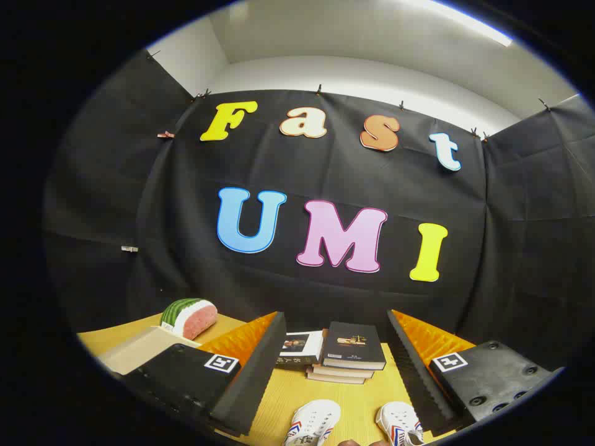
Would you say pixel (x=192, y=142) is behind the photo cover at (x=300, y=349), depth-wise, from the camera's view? yes
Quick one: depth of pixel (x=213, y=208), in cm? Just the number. 94
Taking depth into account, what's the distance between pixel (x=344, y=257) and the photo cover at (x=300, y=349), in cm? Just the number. 49
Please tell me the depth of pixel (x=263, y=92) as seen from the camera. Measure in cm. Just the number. 104
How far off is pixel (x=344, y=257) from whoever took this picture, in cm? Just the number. 83
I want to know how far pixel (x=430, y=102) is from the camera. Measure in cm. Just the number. 98
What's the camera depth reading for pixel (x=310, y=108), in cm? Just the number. 98
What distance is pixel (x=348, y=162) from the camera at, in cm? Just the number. 91
